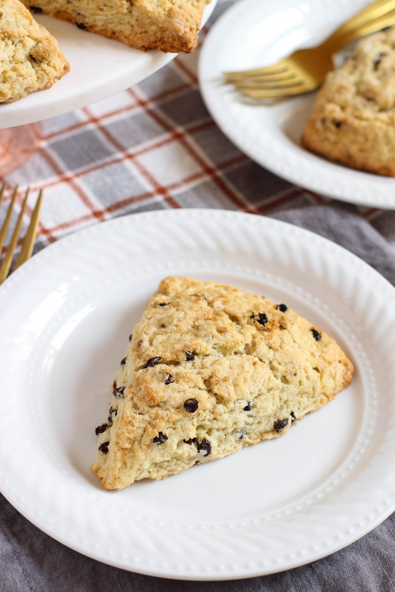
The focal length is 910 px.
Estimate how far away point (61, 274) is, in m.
0.422
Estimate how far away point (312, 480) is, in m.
0.369
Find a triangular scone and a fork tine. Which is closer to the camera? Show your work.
Triangular scone: pixel (211, 380), depth ~ 37.2 cm
Fork tine: pixel (30, 233), depth ~ 44.4 cm
Compare the depths: 37.2 < 44.4
Closer to the camera: triangular scone
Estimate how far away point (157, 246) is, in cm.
43.8
